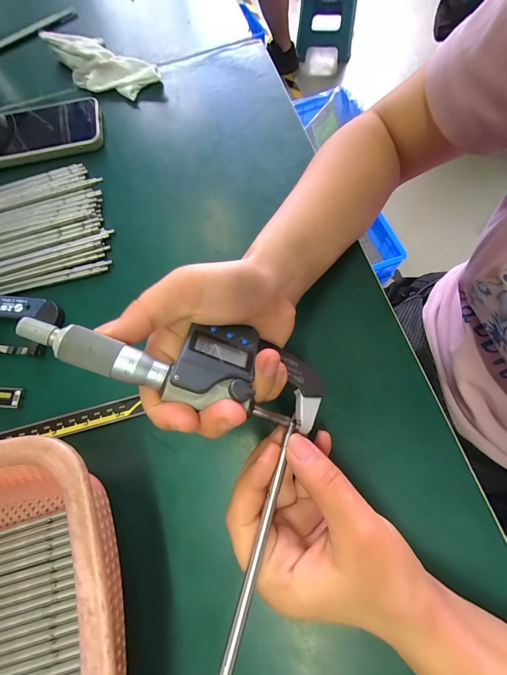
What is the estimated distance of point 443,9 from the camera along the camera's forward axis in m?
1.01

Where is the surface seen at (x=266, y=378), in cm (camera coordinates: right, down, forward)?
(0.7, 2.2, 16.1)

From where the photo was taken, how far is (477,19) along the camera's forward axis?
17.4cm

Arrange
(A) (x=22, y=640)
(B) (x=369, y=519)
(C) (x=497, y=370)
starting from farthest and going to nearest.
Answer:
(C) (x=497, y=370), (A) (x=22, y=640), (B) (x=369, y=519)

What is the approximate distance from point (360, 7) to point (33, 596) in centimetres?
222.8

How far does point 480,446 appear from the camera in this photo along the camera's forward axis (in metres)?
0.29

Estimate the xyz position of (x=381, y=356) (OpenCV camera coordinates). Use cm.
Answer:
(10.8, 1.6, 24.6)

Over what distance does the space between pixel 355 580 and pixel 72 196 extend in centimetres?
37.8

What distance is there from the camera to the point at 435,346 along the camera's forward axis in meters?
0.32

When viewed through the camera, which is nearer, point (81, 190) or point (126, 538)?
point (126, 538)

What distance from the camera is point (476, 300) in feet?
0.80

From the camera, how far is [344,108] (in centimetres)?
93.7

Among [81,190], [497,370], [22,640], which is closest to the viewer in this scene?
[22,640]

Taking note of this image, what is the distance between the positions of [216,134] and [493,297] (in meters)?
0.32

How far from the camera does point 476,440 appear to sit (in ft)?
0.97

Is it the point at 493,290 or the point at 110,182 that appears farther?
the point at 110,182

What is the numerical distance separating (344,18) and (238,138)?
1678mm

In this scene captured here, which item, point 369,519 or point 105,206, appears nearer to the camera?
point 369,519

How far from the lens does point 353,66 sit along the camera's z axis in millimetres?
1592

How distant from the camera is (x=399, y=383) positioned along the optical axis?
23.7 centimetres

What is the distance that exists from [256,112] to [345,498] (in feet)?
1.26

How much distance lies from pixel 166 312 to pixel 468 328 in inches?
10.68

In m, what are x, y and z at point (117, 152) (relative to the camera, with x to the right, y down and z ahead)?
(-0.151, -0.206, 0.326)
